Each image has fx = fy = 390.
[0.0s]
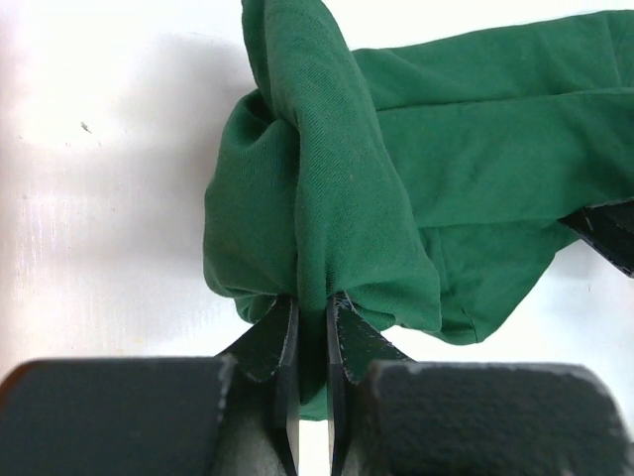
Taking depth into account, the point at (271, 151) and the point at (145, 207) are 13.7 centimetres apart.
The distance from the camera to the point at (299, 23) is 13.3 centimetres.
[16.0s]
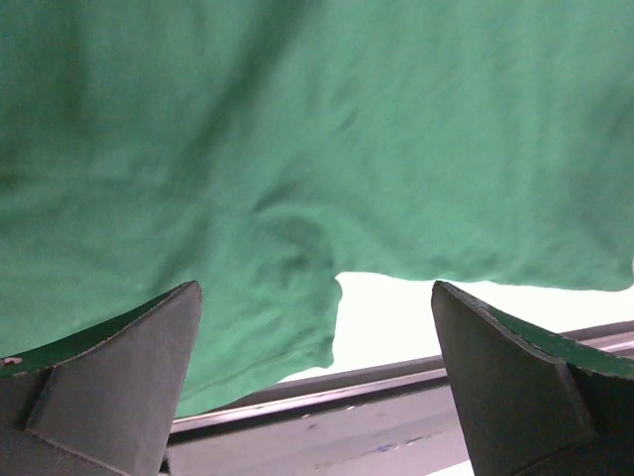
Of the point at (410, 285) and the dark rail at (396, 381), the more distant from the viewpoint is the dark rail at (396, 381).
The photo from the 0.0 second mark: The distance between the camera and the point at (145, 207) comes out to 23.4 centimetres.
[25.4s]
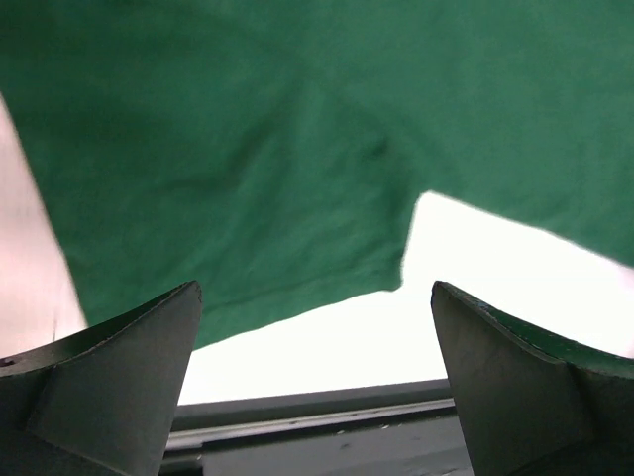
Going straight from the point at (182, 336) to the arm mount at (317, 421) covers 18.6 centimetres.
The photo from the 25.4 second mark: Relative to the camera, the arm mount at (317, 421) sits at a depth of 28.0 centimetres.
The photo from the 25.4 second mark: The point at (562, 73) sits 26.0 centimetres from the camera.
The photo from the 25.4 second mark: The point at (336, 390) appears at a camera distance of 27.6 centimetres.
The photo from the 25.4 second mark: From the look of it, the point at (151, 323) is 10.6 centimetres from the camera.
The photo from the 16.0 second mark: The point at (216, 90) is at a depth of 17.7 centimetres.
